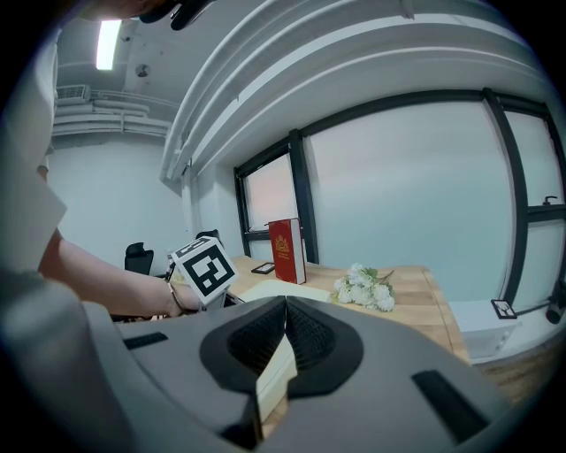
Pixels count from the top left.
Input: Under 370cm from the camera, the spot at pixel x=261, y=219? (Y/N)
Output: Y.
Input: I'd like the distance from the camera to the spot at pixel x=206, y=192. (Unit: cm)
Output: The depth is 163.3cm.
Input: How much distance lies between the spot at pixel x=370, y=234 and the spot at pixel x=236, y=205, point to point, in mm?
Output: 1460mm or so.
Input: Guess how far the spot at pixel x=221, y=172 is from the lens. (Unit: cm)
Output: Somewhere near 145.3cm.
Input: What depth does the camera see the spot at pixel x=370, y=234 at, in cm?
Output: Its depth is about 85.1cm.
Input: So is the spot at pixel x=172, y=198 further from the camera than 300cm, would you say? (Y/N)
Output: N.
